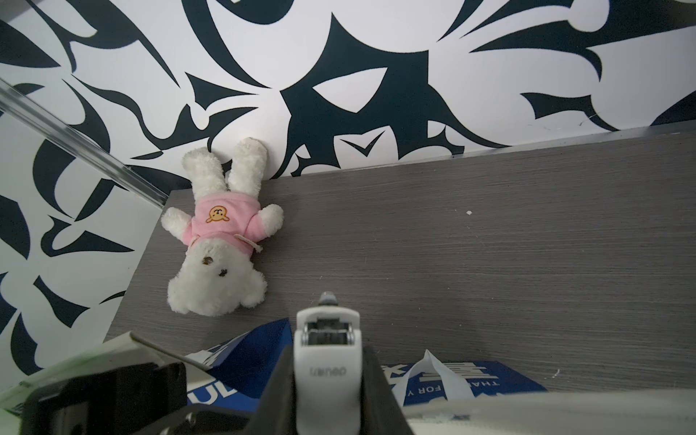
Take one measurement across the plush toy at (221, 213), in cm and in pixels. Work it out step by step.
Actual size ≈ 28.8 cm
Edges: (217, 158), (229, 311)
Apparent size = √((229 − 217)² + (311 − 158)²) = 153 px
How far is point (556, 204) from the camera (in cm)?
35.9
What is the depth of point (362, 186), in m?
0.48
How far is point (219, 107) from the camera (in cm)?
43.6
